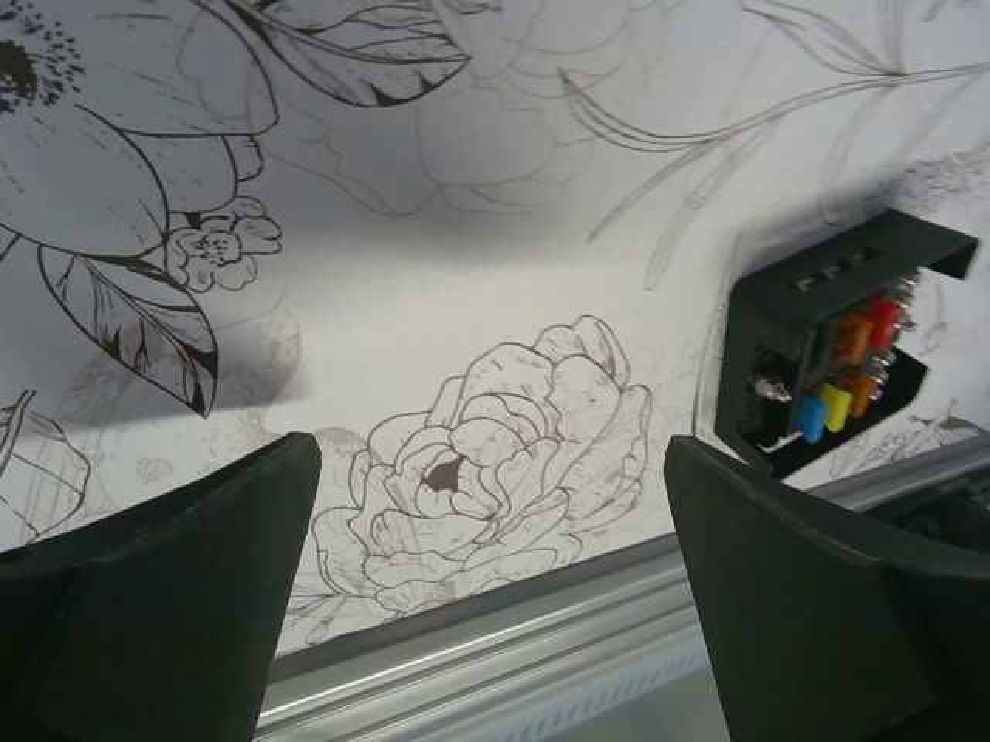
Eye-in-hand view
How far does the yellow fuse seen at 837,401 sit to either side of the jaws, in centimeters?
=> 14.2 centimeters right
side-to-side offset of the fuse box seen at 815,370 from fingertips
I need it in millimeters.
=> 129 millimeters right
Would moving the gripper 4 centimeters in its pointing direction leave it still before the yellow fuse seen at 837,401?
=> Yes
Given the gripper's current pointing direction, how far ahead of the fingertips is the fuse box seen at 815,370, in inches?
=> About 2.6 inches
